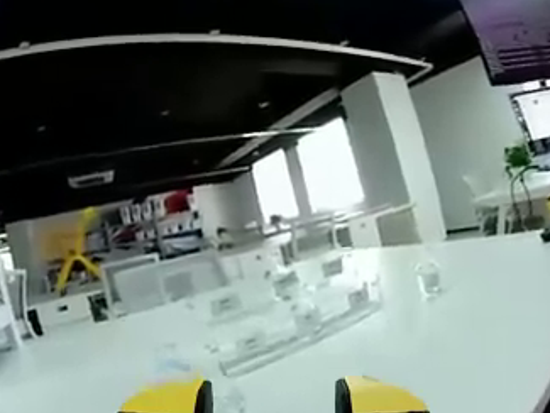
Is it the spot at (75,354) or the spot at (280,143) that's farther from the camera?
The spot at (280,143) is the more distant one.
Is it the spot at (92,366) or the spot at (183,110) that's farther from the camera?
The spot at (183,110) is the more distant one.
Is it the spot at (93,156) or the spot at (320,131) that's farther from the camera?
The spot at (320,131) is the more distant one.
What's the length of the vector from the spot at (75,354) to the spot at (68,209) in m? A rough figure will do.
It comes to 5.5 metres.
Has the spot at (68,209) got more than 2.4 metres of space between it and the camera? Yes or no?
yes
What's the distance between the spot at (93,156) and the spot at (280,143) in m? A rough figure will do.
Around 3.0 metres.
